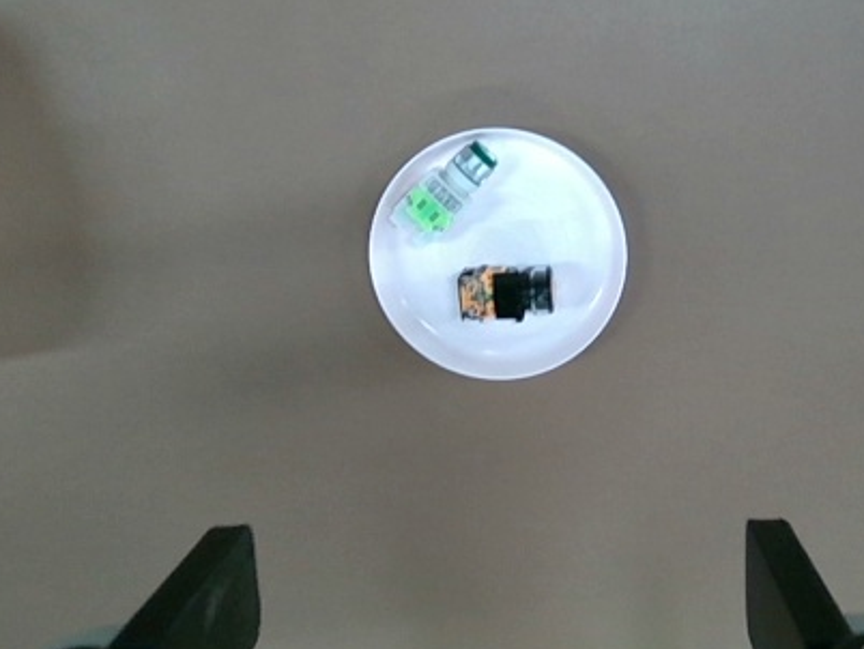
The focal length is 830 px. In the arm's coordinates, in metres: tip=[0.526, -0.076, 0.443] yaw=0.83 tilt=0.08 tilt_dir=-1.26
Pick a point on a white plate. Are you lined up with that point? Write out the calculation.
White plate: at (542, 209)
Spot straight below the gripper: (558, 203)
Error right in the image ≈ -0.012 m
Error up in the image ≈ -0.004 m
Image right, in the arm's axes = (cos(yaw), sin(yaw)) = (cos(0.83), sin(0.83)) = (0.675, 0.738)
Image up, in the arm's axes = (-sin(yaw), cos(yaw)) = (-0.738, 0.675)
Move = error right × image right + error up × image up = -0.012 × (0.675, 0.738) + (-0.004) × (-0.738, 0.675) = (-0.005, -0.012) m
Target = tip + move = (0.526, -0.076) + (-0.005, -0.012) = (0.521, -0.088) m
Length of the move = √((-0.005)² + (-0.012)²) = 0.013 m
Lined up (within 0.02 m)? 0.013 < 0.02, so yes
